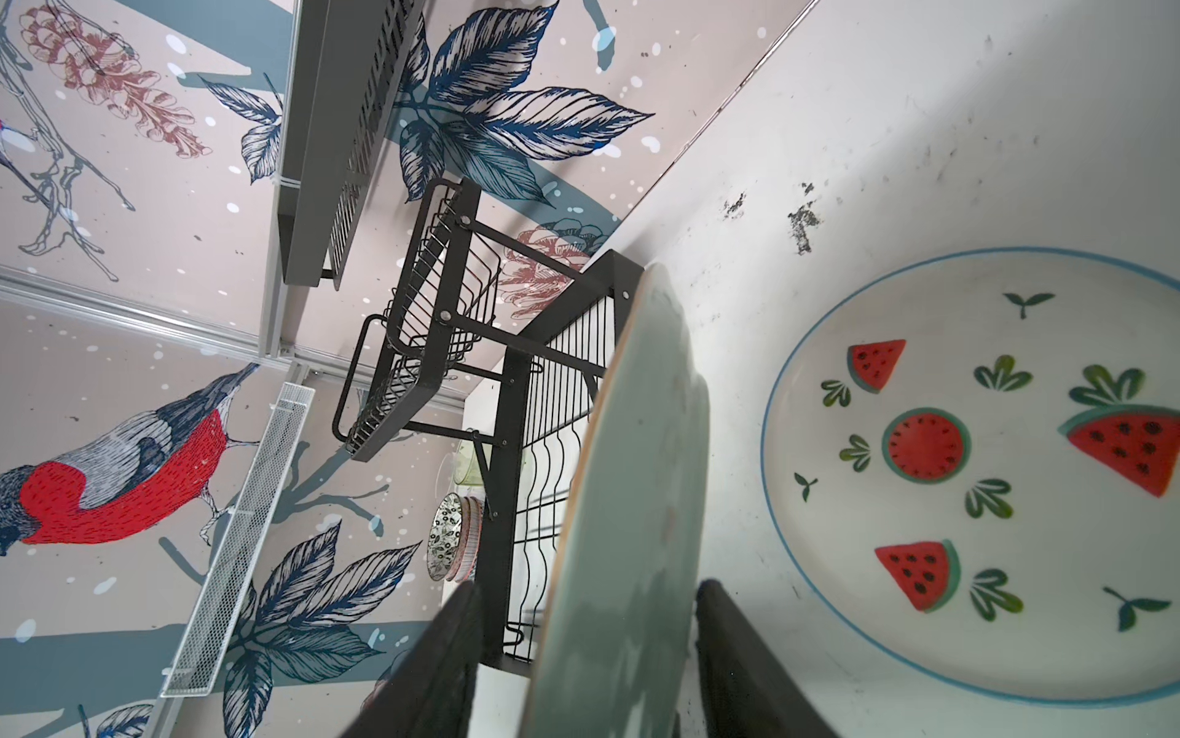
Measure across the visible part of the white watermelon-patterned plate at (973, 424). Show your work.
True size ≈ 20.8 cm
Edges: (970, 252), (970, 688)
Size in the image = 688 − 252 = 436 px
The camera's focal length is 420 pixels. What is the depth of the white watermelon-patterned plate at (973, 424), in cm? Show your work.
Distance from the camera = focal length × true size / size in the image = 420 × 20.8 / 436 = 20.0 cm
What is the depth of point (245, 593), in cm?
65.1
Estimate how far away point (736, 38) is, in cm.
47.6
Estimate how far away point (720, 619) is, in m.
0.077
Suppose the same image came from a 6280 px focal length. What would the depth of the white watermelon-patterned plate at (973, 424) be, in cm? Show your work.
Distance from the camera = focal length × true size / size in the image = 6280 × 20.8 / 436 = 299.6 cm
